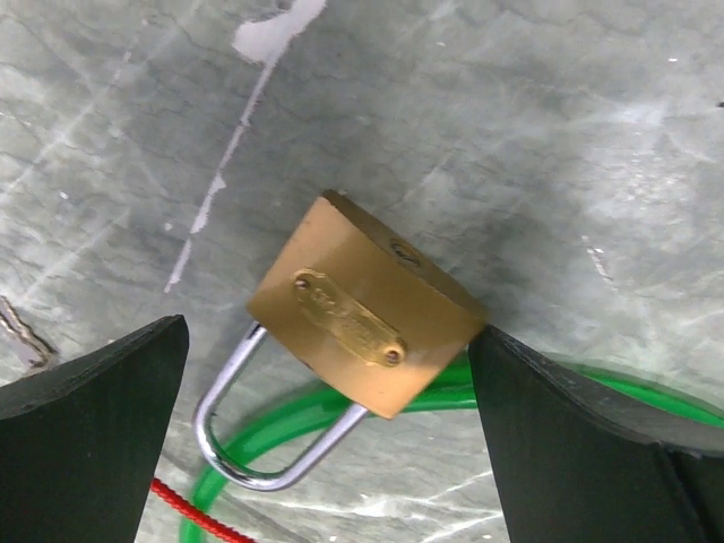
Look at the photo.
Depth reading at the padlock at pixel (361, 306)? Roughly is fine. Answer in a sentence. Along the camera's viewing axis, the padlock at pixel (361, 306) is 13 cm out.
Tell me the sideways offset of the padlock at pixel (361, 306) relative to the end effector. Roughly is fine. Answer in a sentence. With respect to the gripper tips, the lateral displacement of the padlock at pixel (361, 306) is 1 cm to the right.
